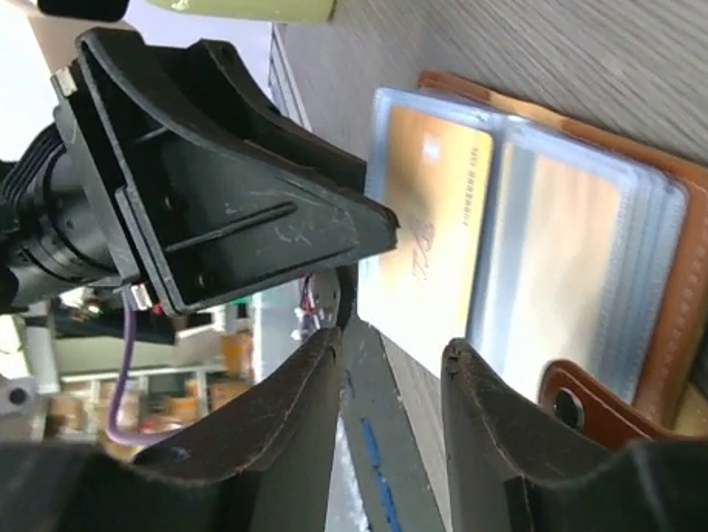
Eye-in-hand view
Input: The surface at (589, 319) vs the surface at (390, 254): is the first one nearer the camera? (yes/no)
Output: Yes
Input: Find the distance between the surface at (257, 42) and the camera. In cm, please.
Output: 69.0
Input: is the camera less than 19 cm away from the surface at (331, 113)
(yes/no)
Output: No
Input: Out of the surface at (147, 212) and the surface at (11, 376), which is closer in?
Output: surface at (147, 212)
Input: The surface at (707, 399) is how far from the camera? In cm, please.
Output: 11.3
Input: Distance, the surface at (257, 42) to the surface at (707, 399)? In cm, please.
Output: 66.4
